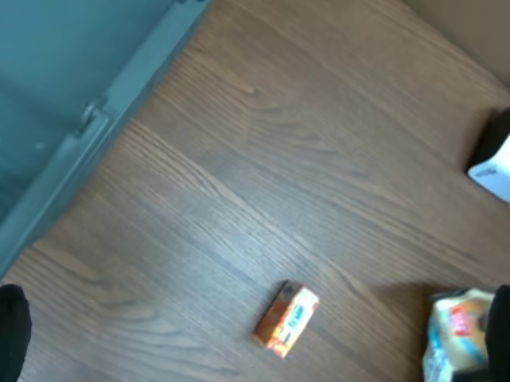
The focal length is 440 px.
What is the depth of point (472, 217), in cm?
59.7
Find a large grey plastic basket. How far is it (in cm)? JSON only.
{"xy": [8, 20], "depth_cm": 48.9}
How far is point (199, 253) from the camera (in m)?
0.501
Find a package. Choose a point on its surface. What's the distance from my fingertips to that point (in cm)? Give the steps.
Where the fingertips would meet: at (246, 311), depth ≈ 9.5 cm
Package: at (292, 308), depth ≈ 46.8 cm
Forward = object depth - fingertip depth = 46.8 - 9.5 = 37.3 cm
Right of the fingertips ≈ 4.5 cm
Down from the fingertips ≈ 13.0 cm
Straight-line distance = √(forward² + right² + down²) = √(37.3² + 4.5² + 13.0²) = 39.8 cm
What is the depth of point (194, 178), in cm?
51.7
